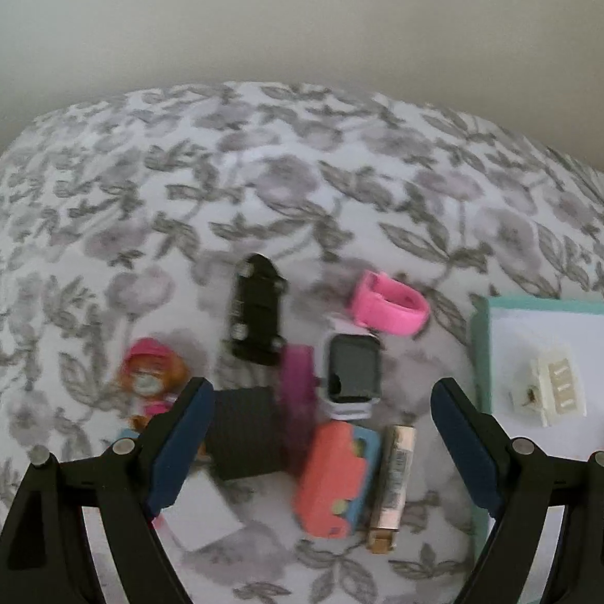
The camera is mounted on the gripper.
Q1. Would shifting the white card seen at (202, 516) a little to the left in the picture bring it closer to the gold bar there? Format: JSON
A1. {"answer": "no"}

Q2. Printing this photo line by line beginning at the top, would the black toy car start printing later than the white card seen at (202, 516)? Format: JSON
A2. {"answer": "no"}

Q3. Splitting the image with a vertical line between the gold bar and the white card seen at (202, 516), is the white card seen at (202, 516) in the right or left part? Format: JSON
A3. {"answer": "left"}

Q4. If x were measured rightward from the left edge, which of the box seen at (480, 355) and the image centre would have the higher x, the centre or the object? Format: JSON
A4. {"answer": "the object"}

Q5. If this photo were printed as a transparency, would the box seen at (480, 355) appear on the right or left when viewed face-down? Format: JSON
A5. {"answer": "left"}

